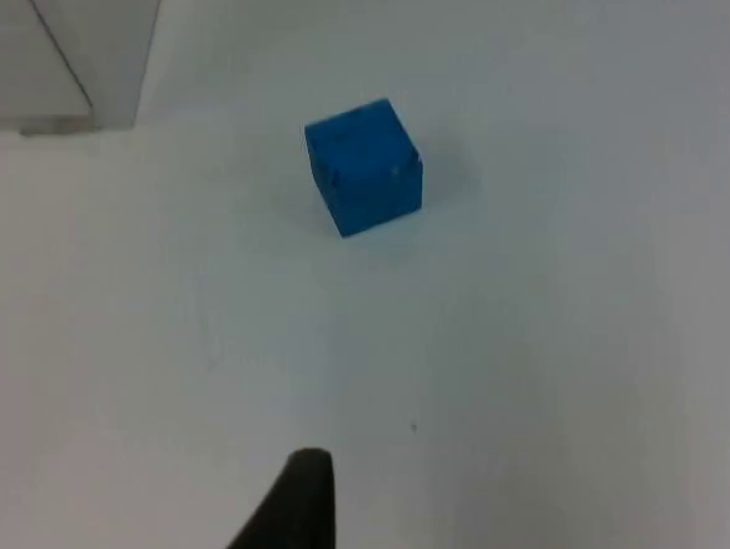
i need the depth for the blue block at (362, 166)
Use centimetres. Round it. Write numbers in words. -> Forty centimetres
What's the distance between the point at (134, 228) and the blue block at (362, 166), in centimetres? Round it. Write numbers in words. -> Fourteen centimetres
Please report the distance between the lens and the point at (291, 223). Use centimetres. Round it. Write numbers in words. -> Forty-four centimetres
